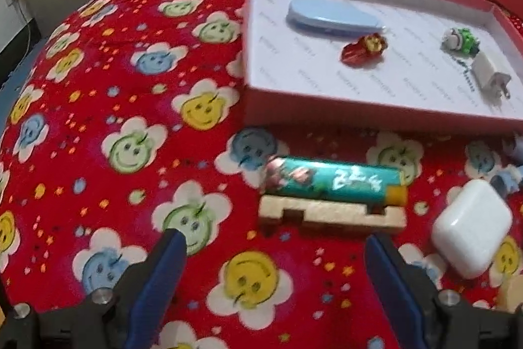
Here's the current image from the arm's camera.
When the wooden block located at (354, 218) is dragged toward the photo's centre, which side of it trails, right or left? Answer: right
If the camera had to face away from the wooden block located at (354, 218), which way would it rotate, right or left? Answer: left
